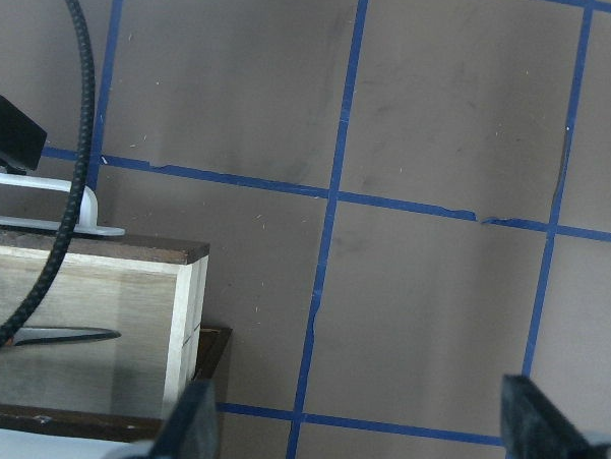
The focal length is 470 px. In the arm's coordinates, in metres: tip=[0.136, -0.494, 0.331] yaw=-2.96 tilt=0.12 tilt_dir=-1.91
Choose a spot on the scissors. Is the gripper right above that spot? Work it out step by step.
Scissors: at (28, 336)
Where the gripper would land: (314, 272)
Error right in the picture ≈ -0.226 m
Error up in the picture ≈ -0.029 m
Picture right, in the arm's axes = (cos(yaw), sin(yaw)) = (cos(-2.96), sin(-2.96)) = (-0.984, -0.181)
Picture up, in the arm's axes = (-sin(yaw), cos(yaw)) = (0.181, -0.984)
Move = error right × picture right + error up × picture up = -0.226 × (-0.984, -0.181) + (-0.029) × (0.181, -0.984) = (0.217, 0.069) m
New position = tip + move = (0.136, -0.494) + (0.217, 0.069) = (0.353, -0.425) m
Distance to move = √(0.217² + 0.069²) = 0.228 m
Lined up (within 0.02 m)? 0.228 ≥ 0.02, so no
